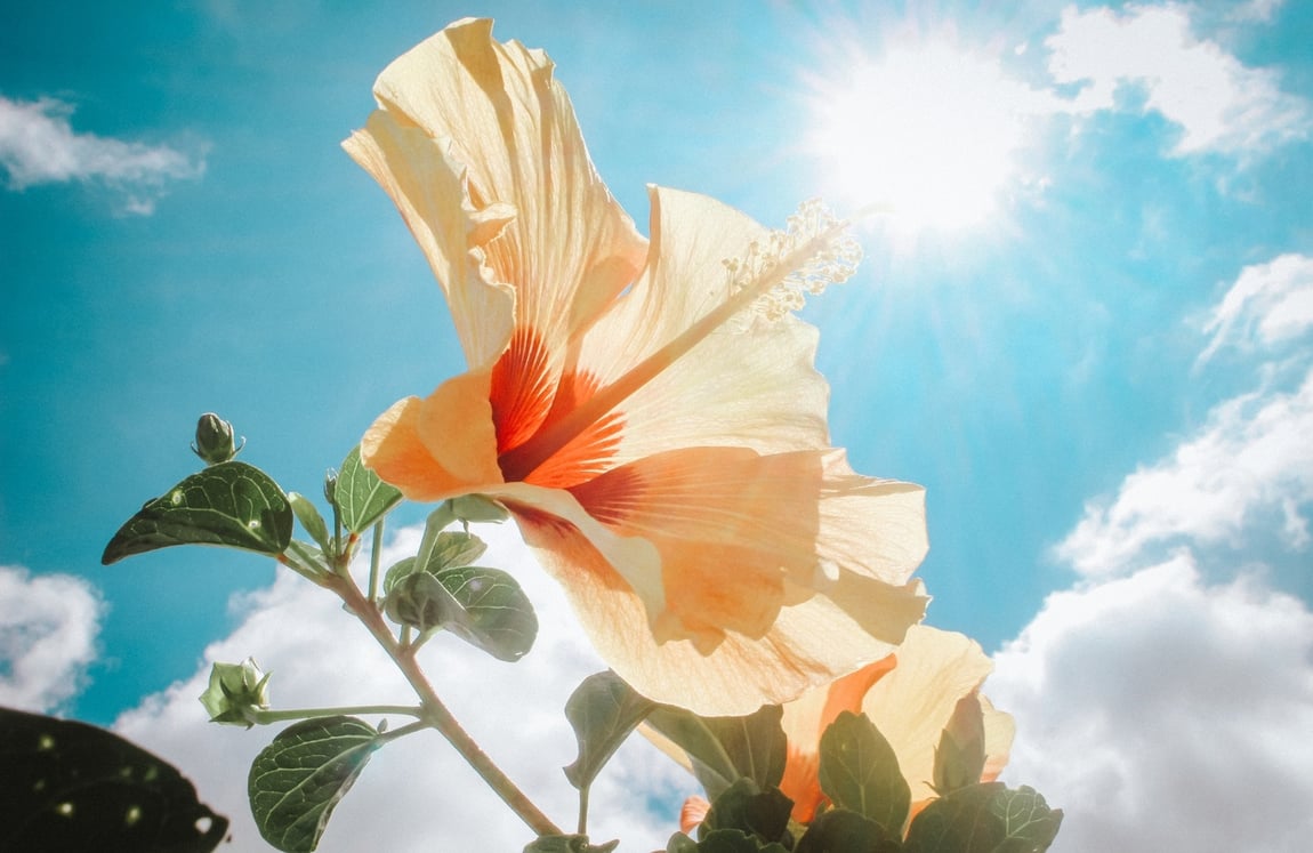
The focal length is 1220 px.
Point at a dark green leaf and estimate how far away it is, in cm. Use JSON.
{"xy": [210, 515], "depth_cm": 24.9}
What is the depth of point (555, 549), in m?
0.222
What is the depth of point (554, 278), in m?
0.255
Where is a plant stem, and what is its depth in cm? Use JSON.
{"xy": [438, 710], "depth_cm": 24.2}
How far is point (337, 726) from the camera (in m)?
0.262
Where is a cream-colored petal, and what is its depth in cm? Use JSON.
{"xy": [735, 658], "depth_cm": 22.1}
